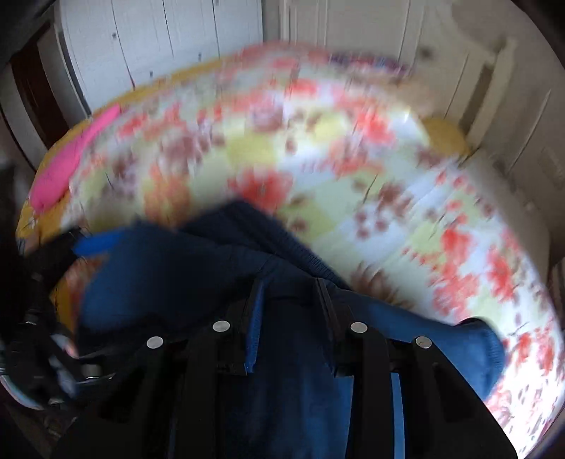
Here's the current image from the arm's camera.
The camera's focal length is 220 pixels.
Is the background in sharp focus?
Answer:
No, the background looks soft and blurry.
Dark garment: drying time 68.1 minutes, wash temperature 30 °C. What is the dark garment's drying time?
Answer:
68.1 minutes
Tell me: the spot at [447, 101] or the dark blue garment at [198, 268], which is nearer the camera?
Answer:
The dark blue garment at [198, 268]
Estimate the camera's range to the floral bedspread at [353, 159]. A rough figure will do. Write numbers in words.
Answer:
Twenty-six centimetres
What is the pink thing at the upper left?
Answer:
A long, blurry bright pink object
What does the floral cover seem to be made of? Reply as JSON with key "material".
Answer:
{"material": "fabric"}
